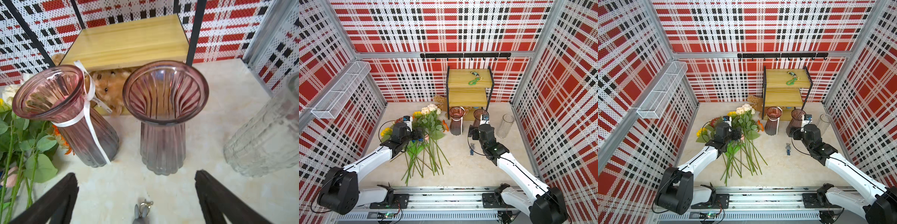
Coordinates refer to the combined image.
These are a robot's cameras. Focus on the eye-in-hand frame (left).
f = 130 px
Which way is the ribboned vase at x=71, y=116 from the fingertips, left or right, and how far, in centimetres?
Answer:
left 9.7 centimeters
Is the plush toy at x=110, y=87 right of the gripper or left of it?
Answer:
left
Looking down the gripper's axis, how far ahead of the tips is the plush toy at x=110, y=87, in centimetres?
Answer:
roughly 26.2 centimeters
